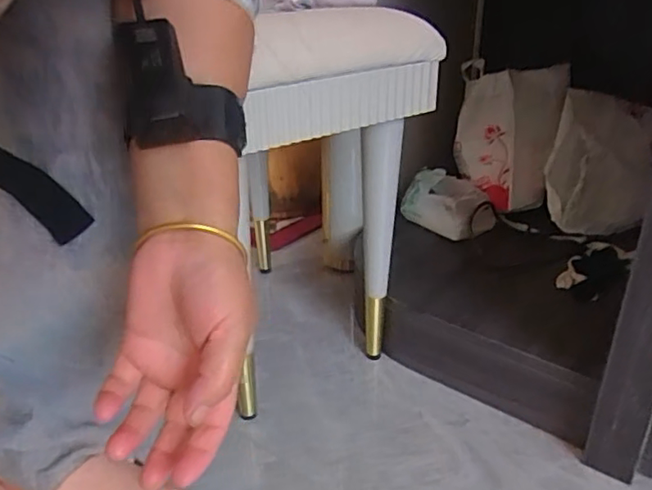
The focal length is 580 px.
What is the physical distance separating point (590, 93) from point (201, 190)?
75.0 centimetres

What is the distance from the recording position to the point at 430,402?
0.733 m

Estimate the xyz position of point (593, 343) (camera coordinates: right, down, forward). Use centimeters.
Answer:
(32.6, 12.1, 70.9)

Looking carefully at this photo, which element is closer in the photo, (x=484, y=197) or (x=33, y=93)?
(x=33, y=93)

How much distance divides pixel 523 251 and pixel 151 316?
0.702 metres

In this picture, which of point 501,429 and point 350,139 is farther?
point 350,139

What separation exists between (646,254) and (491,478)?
0.285 metres

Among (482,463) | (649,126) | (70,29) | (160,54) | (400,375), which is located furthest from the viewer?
(649,126)

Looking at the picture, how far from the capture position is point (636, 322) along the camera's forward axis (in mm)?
543

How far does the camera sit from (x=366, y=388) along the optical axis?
75.8cm

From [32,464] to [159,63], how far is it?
0.406 metres

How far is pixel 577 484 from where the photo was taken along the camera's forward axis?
610mm

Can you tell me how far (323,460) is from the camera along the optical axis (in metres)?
0.655

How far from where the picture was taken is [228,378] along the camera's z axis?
311mm

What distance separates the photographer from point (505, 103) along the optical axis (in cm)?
92.1

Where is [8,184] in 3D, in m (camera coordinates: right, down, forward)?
(-0.223, -0.042, 0.410)

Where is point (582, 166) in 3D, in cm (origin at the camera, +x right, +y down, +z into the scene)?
(38.0, -11.6, 86.0)

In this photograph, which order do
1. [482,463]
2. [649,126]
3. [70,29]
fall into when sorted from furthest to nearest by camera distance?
[649,126] → [482,463] → [70,29]

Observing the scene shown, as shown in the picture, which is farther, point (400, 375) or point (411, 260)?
point (411, 260)

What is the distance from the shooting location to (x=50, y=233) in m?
0.429

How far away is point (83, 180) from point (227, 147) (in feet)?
0.425

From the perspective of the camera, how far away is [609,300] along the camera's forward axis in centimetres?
79.4

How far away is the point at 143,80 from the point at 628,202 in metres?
0.813
